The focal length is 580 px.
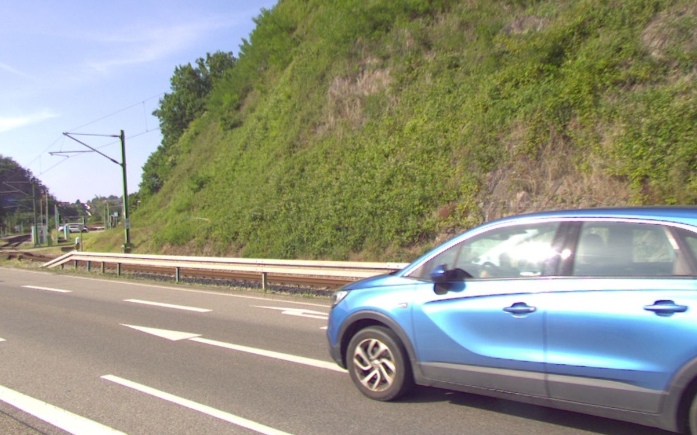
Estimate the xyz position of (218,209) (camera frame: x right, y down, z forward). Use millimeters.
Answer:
(-7396, -407, 32133)

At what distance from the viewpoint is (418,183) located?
19930mm

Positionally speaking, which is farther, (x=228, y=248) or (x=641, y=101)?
(x=228, y=248)

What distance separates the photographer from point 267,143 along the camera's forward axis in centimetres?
3451

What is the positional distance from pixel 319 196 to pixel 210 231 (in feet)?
24.2

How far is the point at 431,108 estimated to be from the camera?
2153 centimetres

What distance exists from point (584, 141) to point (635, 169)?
1992mm

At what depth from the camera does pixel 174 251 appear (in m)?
30.0

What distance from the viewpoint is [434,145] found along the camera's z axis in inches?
810

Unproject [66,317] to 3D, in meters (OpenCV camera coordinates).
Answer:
(-5.29, 1.83, 10.38)

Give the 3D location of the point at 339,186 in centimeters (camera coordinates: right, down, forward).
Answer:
(-40, -117, 2273)

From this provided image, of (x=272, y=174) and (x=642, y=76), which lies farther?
(x=272, y=174)

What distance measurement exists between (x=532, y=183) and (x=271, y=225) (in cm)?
1142

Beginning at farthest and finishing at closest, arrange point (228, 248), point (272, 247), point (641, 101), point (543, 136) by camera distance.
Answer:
point (228, 248)
point (272, 247)
point (543, 136)
point (641, 101)

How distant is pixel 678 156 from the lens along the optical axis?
1414 cm

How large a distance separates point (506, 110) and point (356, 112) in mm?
9970

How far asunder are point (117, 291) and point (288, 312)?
738 cm

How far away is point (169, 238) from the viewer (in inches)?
1249

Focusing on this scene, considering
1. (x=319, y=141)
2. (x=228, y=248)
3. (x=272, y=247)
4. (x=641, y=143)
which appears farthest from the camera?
(x=319, y=141)

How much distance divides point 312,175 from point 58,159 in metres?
16.4

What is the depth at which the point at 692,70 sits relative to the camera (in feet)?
51.4

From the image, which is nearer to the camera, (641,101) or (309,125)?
(641,101)

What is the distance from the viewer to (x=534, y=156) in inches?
672
